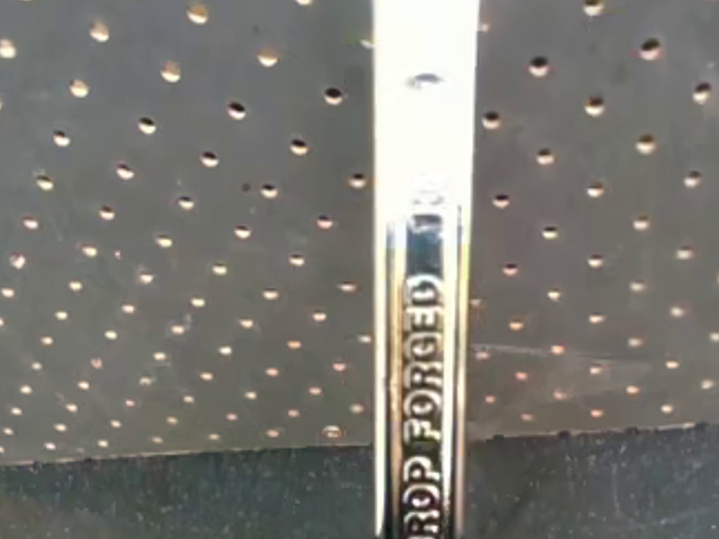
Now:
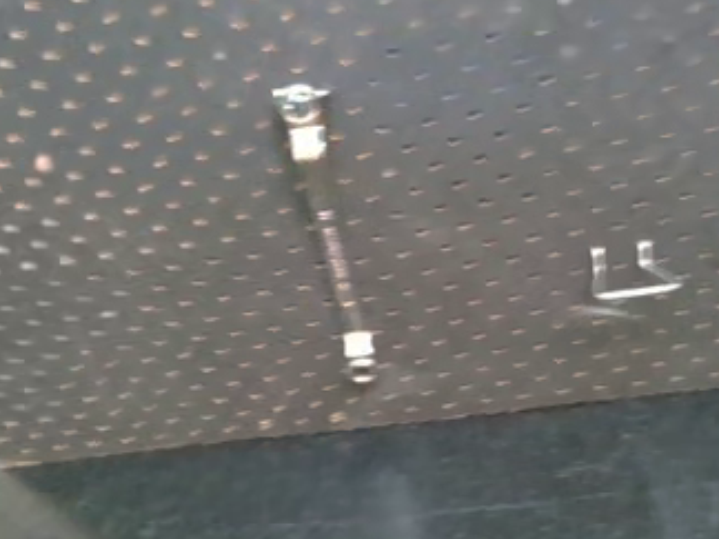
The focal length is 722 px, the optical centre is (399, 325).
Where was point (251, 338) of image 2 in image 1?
[302, 303]
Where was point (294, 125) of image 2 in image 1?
out of view
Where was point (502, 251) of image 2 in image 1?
out of view
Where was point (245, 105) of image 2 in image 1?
out of view
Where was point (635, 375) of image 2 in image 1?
out of view
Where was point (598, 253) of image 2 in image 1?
out of view
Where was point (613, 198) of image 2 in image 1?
out of view
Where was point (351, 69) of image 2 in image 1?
out of view
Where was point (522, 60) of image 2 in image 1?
out of view
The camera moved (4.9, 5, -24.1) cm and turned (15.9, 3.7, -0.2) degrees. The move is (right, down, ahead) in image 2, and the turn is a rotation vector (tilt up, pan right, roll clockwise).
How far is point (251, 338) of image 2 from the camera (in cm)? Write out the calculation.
In image 1: (302, 303)
Lens distortion: small
Corrected for the turn = (302, 303) rotated by (-15.9, -3.7, 0.2) degrees = (250, 508)
Shift in y = 508 − 338 = 170 px
Pixels from centre = 508 − 325 = 183 px
Depth = (focal length × move down − pixels from centre × move ahead) ÷ shift = (722 × 5 − 183 × (-24.1)) ÷ 170 = (3610 − (-4410.3)) ÷ 170 = 8020.3 ÷ 170 = 47.2 cm
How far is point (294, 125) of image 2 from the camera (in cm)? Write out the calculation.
In image 1: out of view, so can't triangulate
Estimated depth ≈ 38.3 cm
